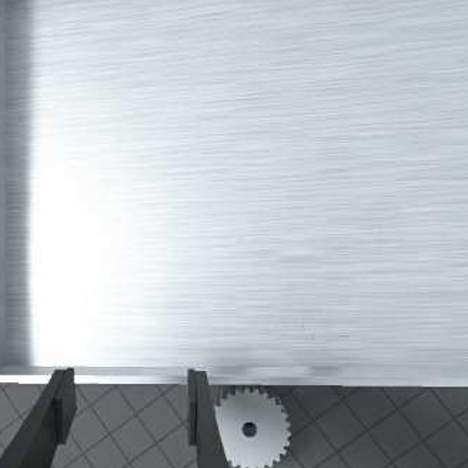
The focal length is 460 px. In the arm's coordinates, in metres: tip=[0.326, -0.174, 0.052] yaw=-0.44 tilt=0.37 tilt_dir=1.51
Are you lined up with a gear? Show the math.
Gear: pixel (251, 438)
Where the gripper would land: (158, 360)
Gap right in the image ~ 0.039 m
Gap up in the image ~ -0.027 m
Image right, in the arm's axes = (cos(yaw), sin(yaw)) = (cos(-0.44), sin(-0.44)) = (0.905, -0.426)
Image up, in the arm's axes = (-sin(yaw), cos(yaw)) = (0.426, 0.905)
Move = gap right * image right + gap up * image up = 0.039 * (0.905, -0.426) + (-0.027) * (0.426, 0.905) = (0.024, -0.041) m
Target = tip + move = (0.326, -0.174) + (0.024, -0.041) = (0.350, -0.215) m
Length of the move = sqrt(0.024**2 + (-0.041)**2) = 0.048 m
Lined up (within 0.02 m)? 0.048 >= 0.02, so no
